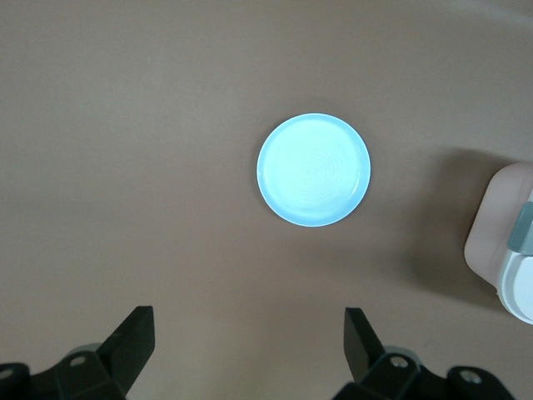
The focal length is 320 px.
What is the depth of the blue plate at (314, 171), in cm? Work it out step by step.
True size ~ 18.8 cm
Edge pixels: (273, 210), (354, 129)
Size in the image = sqrt((354 - 273)**2 + (210 - 129)**2) = 115 px
Distance from the camera = focal length * true size / size in the image = 320 * 18.8 / 115 = 52.3 cm
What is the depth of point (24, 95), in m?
0.545
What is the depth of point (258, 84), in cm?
53.0
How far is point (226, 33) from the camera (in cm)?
52.0
